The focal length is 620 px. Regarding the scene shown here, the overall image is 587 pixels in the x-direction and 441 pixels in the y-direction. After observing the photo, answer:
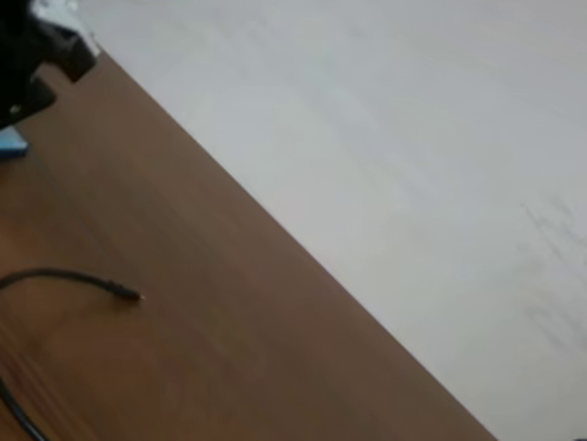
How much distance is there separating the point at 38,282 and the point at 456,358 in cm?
43.1

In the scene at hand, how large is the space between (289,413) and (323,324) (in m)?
0.148

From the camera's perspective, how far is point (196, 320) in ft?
1.425

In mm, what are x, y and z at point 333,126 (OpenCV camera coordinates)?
(40, -96, 636)

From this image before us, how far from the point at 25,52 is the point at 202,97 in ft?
1.172

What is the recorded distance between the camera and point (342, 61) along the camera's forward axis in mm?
622

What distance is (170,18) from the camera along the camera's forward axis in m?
0.679

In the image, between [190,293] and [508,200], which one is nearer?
[190,293]

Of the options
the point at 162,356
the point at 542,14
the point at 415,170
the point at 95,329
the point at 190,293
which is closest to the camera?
the point at 95,329

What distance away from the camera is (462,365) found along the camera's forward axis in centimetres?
62.9

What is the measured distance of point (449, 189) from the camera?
60.5 cm

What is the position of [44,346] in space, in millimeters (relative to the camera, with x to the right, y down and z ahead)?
(-134, 68, 323)

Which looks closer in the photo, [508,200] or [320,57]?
[508,200]

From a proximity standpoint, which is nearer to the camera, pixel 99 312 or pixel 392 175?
pixel 99 312

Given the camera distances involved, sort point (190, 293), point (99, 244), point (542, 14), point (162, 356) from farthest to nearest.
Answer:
point (542, 14) → point (190, 293) → point (99, 244) → point (162, 356)

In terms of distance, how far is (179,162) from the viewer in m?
0.617

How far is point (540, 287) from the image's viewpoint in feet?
1.939

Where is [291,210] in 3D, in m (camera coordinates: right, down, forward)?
(-0.003, -0.011, 0.665)

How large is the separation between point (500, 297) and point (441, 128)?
0.569 ft

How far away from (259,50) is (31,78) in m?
0.337

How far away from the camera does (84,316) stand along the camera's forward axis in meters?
0.360

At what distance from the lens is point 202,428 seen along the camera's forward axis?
0.357 metres

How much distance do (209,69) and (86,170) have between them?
23.4cm
